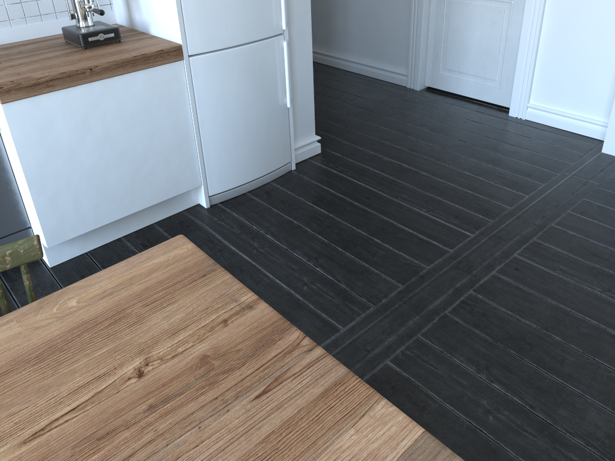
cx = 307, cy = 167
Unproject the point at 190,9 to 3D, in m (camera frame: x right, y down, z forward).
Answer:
(-0.53, -0.71, 2.37)

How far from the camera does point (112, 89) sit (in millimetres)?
2261

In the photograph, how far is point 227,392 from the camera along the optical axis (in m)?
0.91

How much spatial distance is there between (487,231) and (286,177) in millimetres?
1156

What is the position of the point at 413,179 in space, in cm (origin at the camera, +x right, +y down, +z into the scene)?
(60, 7, 301)

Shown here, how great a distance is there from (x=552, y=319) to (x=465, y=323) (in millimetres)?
333

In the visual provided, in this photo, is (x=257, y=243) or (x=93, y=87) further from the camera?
(x=257, y=243)

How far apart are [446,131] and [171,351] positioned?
2911 millimetres

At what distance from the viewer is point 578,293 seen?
212 centimetres

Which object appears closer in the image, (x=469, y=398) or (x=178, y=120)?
(x=469, y=398)

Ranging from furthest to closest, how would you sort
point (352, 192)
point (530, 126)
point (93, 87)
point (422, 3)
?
point (422, 3)
point (530, 126)
point (352, 192)
point (93, 87)

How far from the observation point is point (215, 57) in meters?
2.53

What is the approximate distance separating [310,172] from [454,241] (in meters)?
0.99

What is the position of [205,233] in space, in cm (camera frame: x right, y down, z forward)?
(-50, 32, 260)

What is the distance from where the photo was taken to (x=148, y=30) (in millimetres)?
2613

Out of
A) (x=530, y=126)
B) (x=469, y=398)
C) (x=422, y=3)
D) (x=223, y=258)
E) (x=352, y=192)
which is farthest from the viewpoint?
(x=422, y=3)

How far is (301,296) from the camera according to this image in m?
2.17

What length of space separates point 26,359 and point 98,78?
4.78 ft

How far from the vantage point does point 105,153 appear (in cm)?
233

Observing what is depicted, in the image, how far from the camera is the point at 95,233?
8.20 ft

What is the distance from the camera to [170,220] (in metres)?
2.72

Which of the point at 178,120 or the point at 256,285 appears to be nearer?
the point at 256,285

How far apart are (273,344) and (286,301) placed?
1165 mm
